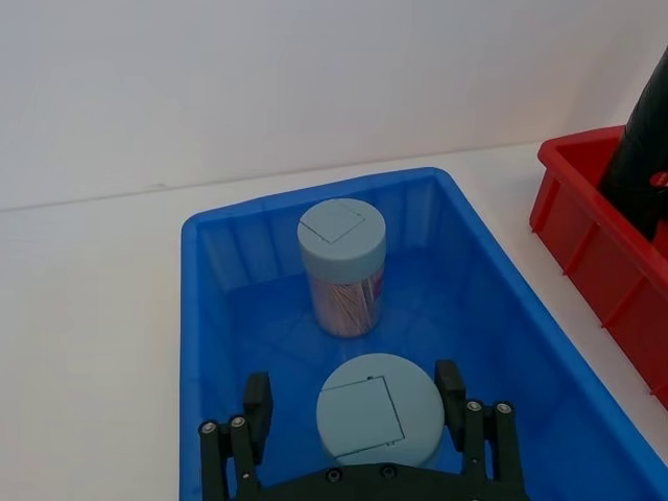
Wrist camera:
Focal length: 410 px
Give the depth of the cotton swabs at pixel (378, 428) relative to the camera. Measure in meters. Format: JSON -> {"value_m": 0.156}
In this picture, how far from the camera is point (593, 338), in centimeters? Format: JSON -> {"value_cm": 26.7}
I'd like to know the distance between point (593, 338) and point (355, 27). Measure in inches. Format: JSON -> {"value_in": 11.0}
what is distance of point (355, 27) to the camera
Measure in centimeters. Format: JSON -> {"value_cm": 31.3}
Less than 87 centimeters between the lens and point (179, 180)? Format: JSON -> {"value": true}
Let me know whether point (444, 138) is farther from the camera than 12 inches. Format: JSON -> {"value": true}
